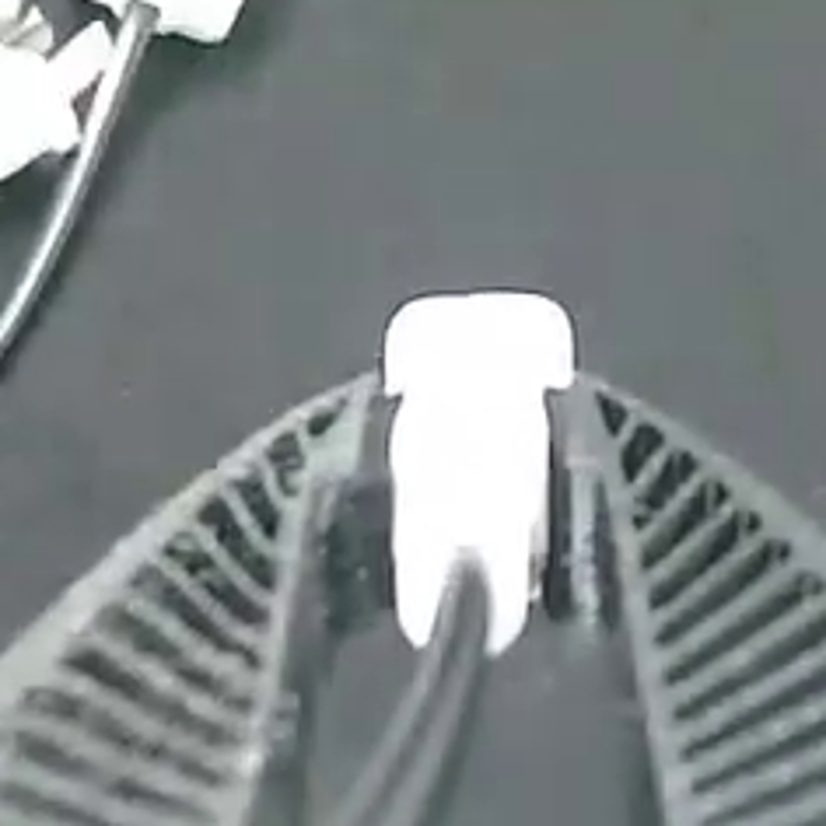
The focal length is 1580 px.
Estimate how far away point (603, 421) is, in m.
0.128
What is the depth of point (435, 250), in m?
0.268
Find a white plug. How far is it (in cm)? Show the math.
Location: (474, 502)
Opposite edges: (390, 472), (547, 472)
Size in the image = 547 − 390 = 157 px
Real size ≈ 1.2 cm
Distance from the camera = focal length × real size ÷ size in the image = 1580 × 1.2 ÷ 157 = 12.1 cm
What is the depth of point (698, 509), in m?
0.116
